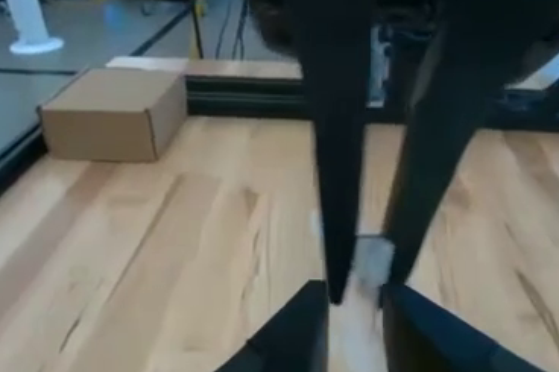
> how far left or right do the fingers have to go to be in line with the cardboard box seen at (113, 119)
191 mm to the left
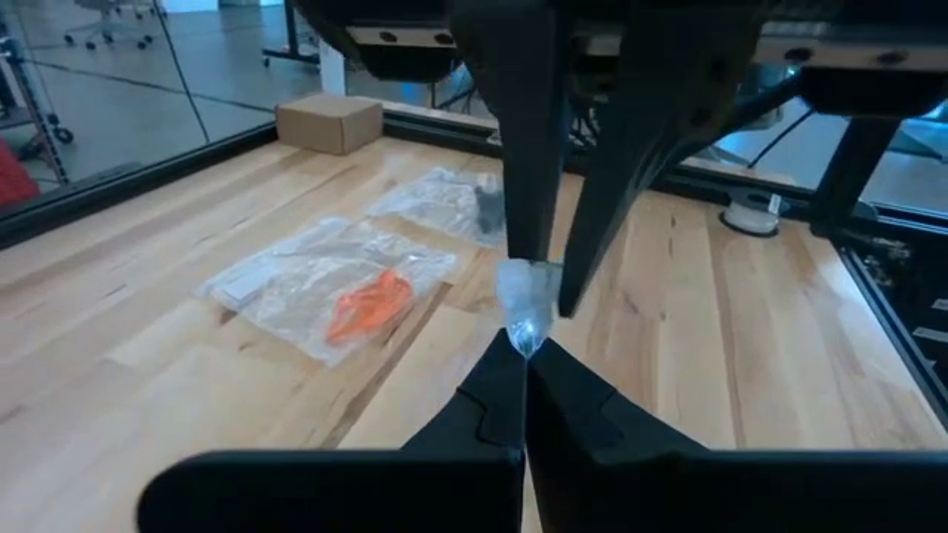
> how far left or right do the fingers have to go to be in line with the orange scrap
92 mm to the left
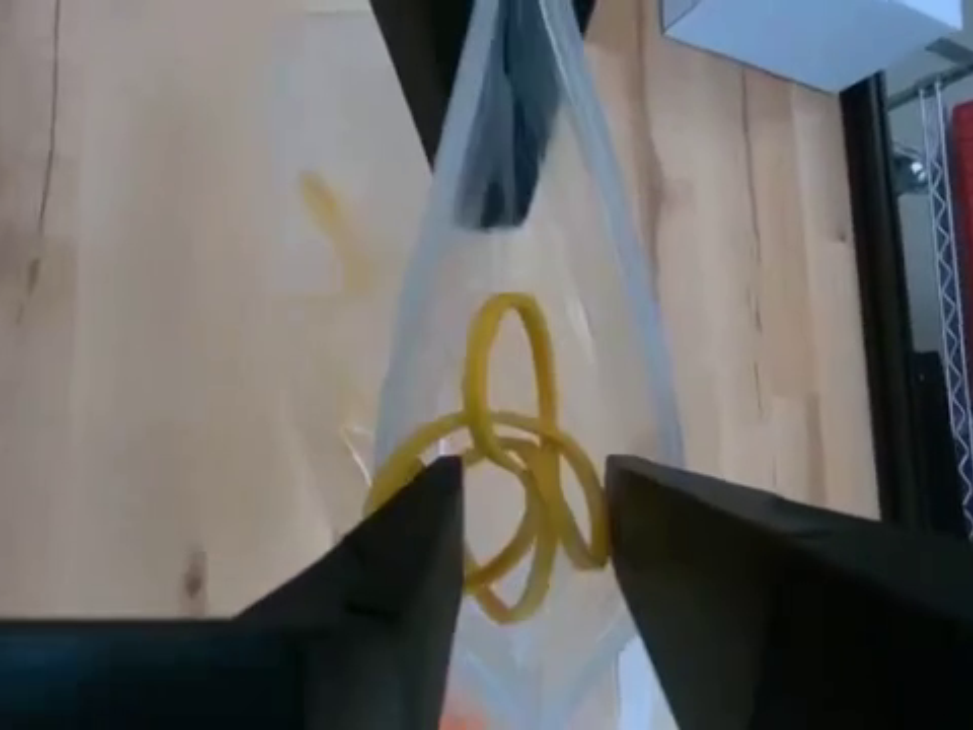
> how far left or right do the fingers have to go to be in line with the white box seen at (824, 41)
199 mm to the right
